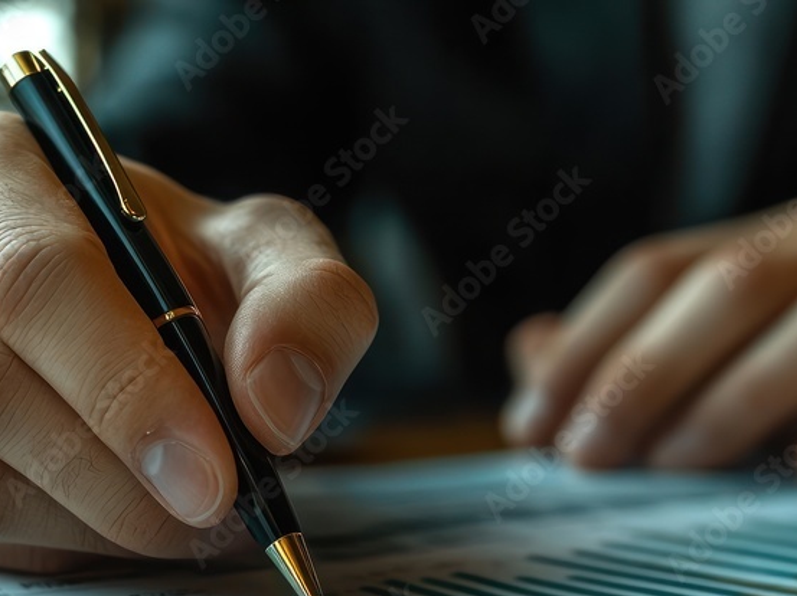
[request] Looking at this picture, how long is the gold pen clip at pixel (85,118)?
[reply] close to 4.2 cm
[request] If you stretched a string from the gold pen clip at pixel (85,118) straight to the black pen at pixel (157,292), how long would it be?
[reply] Estimated: 4.7 cm.
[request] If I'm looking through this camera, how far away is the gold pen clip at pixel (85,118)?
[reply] About 33.2 cm from the camera.
